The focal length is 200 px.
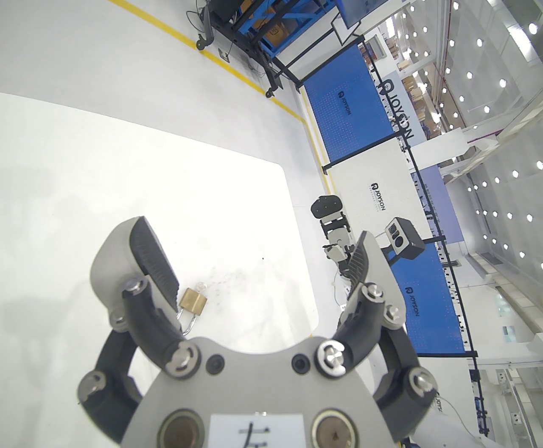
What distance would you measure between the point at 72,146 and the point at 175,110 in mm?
1237

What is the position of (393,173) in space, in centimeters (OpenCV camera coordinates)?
(176.9, -69.9, 273.4)

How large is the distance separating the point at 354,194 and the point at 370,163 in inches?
19.51

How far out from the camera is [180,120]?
1.322m

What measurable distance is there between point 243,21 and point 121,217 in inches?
90.75

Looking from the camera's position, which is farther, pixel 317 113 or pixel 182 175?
pixel 317 113

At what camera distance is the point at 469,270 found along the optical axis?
14.833 ft

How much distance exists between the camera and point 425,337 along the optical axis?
274.7 cm

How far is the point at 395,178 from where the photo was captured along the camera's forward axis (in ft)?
8.963

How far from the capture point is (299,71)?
10.220 feet

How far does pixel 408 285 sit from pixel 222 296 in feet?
10.892

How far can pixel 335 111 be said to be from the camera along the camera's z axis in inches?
119.85

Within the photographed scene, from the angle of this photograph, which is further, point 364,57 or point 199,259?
point 364,57

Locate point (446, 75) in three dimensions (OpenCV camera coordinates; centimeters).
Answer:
(462.9, -379.0, 469.8)

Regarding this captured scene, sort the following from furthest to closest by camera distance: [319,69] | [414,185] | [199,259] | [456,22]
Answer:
[456,22]
[319,69]
[414,185]
[199,259]

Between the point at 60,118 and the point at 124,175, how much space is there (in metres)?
0.118

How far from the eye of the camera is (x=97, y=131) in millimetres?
321

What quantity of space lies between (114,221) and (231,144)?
1509mm

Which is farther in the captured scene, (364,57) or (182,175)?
(364,57)

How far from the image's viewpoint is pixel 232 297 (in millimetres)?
448

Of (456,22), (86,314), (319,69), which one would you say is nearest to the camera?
(86,314)

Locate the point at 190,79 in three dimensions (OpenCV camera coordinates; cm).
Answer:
(-56.9, -110.8, 150.7)

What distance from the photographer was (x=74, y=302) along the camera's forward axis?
0.251 meters
